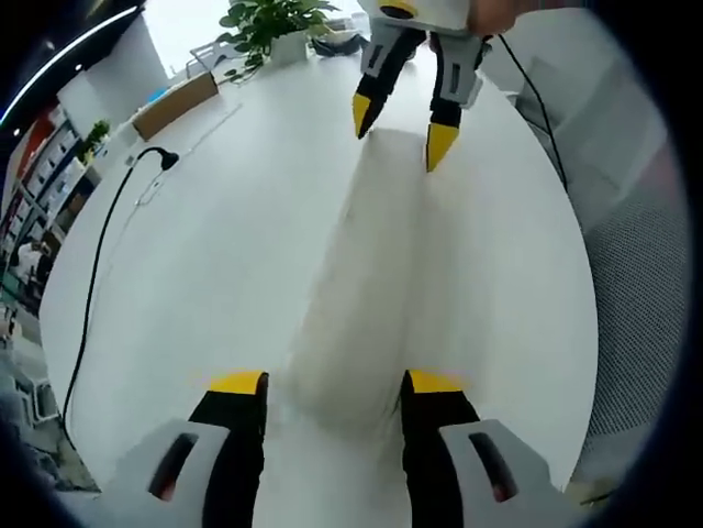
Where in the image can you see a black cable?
(100,253)

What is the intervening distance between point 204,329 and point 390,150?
21.9 centimetres

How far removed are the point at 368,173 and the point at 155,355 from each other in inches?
9.54

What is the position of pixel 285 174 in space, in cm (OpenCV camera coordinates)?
(-5.9, -9.3, 21.7)

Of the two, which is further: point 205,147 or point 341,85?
point 341,85

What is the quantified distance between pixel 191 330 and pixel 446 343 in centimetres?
18.2

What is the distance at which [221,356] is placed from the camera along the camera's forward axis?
0.449 ft

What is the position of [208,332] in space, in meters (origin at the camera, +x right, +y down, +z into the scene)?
(-0.100, 0.048, 0.146)

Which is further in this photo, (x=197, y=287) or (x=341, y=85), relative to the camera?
(x=341, y=85)

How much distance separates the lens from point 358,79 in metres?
0.364

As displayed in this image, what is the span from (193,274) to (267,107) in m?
0.335

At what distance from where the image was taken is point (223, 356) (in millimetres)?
137

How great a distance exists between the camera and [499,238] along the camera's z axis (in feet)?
0.517

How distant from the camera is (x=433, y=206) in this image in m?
0.178

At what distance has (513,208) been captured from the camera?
17.1 cm

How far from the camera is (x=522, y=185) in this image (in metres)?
0.184

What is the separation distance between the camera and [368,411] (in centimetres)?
10.6

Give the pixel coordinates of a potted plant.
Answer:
(276,26)

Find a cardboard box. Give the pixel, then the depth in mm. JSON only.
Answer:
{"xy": [176, 106], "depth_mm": 448}

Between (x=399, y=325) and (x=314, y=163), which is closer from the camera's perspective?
(x=399, y=325)
